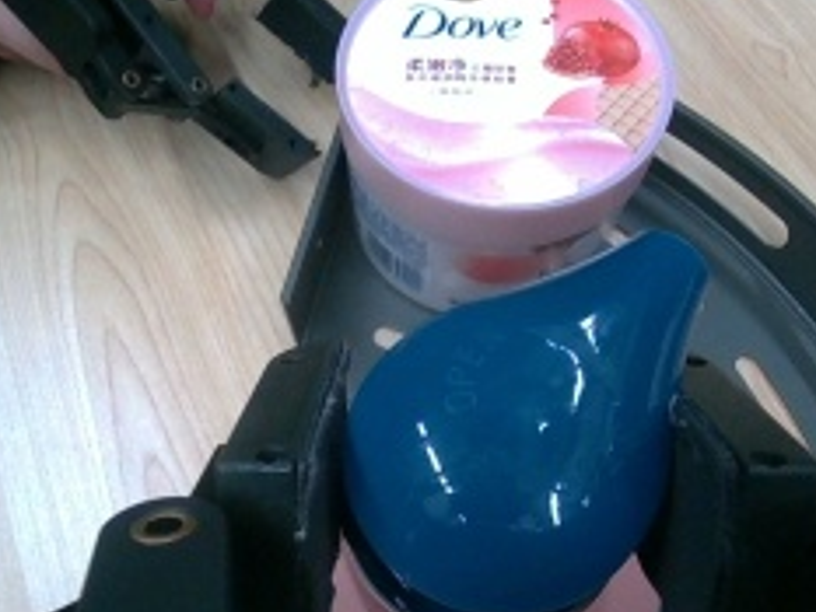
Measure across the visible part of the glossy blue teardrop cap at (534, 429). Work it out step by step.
True size ≈ 3.8 cm
Edges: (356, 396), (670, 454)
Size in the image = sqrt((670 - 356)^2 + (454 - 396)^2) = 319 px
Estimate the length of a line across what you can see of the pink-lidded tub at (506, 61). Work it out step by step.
True size ≈ 9.3 cm
Edges: (344, 146), (673, 94)
Size in the image = sqrt((673 - 344)^2 + (146 - 94)^2) = 333 px
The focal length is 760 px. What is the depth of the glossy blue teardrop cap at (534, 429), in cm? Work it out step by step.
Distance from the camera = focal length * true size / size in the image = 760 * 3.8 / 319 = 9.1 cm
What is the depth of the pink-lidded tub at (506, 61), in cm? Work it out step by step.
Distance from the camera = focal length * true size / size in the image = 760 * 9.3 / 333 = 21.2 cm
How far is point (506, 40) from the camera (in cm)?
21.9
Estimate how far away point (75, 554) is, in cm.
23.5
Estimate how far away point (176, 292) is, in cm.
26.9
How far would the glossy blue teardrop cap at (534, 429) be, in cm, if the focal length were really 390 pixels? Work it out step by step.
Distance from the camera = focal length * true size / size in the image = 390 * 3.8 / 319 = 4.6 cm
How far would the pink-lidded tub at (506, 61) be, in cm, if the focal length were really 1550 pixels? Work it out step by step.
Distance from the camera = focal length * true size / size in the image = 1550 * 9.3 / 333 = 43.3 cm
